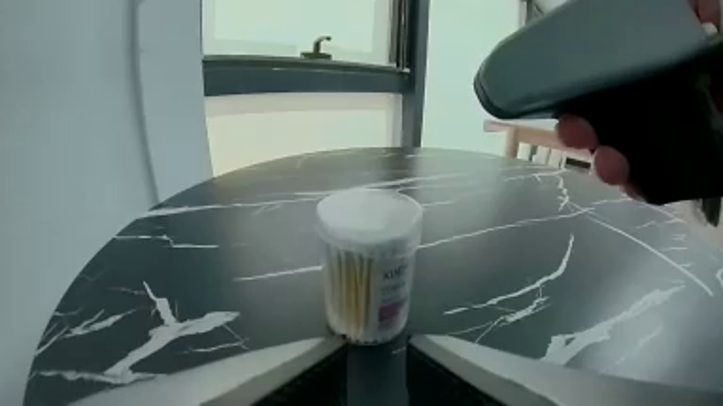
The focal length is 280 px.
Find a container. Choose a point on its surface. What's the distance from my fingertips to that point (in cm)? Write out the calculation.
Where the fingertips would meet: pixel (393, 329), depth: about 11.0 cm
Container: pixel (369, 267), depth: about 13.3 cm
Ahead = object depth - fingertip depth = 13.3 - 11.0 = 2.3 cm
Right of the fingertips: about -1.1 cm
Down from the fingertips: about -2.1 cm
Total distance = sqrt(ahead^2 + right^2 + down^2) = sqrt(2.3^2 + (-1.1)^2 + (-2.1)^2) = 3.3 cm
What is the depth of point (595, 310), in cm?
17.1
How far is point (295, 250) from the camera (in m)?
0.247
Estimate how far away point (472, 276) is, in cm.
21.7
